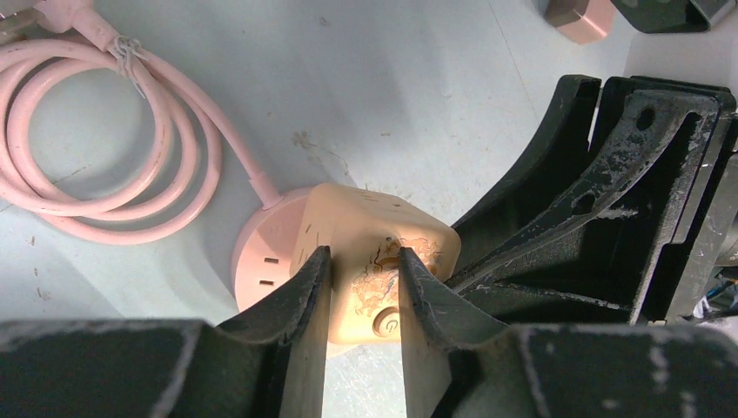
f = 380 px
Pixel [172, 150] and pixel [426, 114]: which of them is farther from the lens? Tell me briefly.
I'd go with pixel [426, 114].
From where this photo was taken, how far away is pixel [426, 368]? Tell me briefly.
It's about 6.9 cm away.
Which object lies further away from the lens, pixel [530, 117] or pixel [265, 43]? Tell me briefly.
Pixel [530, 117] is farther.
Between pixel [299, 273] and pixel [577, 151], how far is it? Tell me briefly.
About 13.3 cm, straight-line.
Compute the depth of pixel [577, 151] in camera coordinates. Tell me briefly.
About 16.6 cm.
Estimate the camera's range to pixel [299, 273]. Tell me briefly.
11.2 cm.
